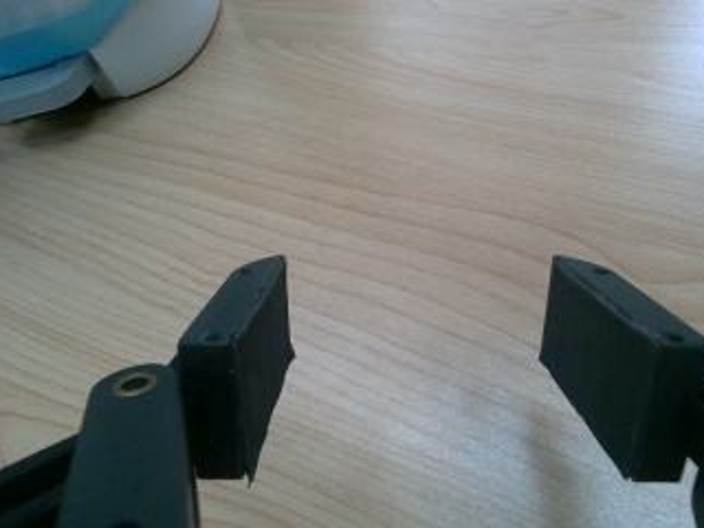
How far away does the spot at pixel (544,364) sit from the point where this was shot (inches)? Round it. Approx. 5in.
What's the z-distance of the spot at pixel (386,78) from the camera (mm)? Approx. 240mm.
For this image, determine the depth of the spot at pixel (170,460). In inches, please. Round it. Approx. 2in.
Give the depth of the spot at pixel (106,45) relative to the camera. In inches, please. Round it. Approx. 10in.
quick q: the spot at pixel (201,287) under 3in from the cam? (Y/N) N.
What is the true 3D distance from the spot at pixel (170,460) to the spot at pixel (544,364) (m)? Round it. Approx. 0.10m.
